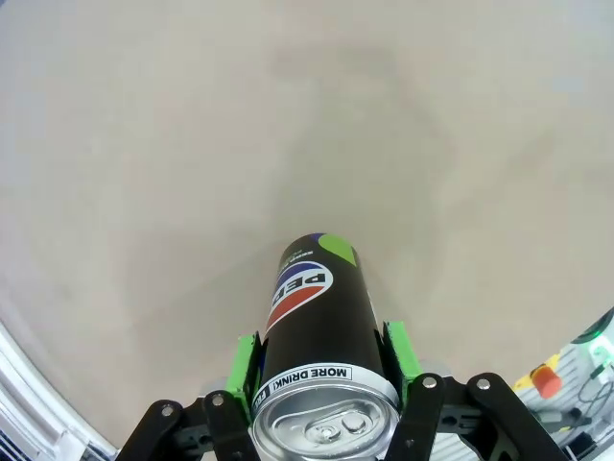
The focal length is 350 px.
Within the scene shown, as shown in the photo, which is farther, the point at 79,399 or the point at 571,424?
the point at 571,424

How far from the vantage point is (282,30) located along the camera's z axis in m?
0.195

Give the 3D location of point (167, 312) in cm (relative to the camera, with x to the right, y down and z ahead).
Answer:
(-11.9, 5.2, 26.3)

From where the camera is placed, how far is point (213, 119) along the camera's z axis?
21.4 centimetres

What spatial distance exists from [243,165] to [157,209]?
0.235ft

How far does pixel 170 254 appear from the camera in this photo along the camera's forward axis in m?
0.246

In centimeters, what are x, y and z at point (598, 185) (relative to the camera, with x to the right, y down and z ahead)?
(25.6, -5.6, 23.4)

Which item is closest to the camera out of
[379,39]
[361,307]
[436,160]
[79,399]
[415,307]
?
[361,307]

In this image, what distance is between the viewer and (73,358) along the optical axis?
0.921ft

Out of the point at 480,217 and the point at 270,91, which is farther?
the point at 480,217

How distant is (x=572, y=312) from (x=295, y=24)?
35.5 centimetres

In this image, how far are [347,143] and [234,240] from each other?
0.342ft

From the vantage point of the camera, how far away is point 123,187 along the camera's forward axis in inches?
8.93

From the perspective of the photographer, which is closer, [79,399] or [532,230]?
[532,230]

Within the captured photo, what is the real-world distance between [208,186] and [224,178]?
1.3cm

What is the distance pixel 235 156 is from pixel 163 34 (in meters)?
0.104

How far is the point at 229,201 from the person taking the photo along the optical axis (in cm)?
23.4

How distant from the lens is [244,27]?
0.194 metres

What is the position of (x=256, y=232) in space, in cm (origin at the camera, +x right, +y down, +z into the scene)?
(-4.0, -1.1, 24.2)

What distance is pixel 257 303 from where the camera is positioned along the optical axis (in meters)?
0.261

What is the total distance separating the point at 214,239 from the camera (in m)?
0.243

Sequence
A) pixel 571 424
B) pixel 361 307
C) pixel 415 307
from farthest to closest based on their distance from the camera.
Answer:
pixel 571 424 > pixel 415 307 > pixel 361 307

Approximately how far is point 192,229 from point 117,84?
12.2 centimetres
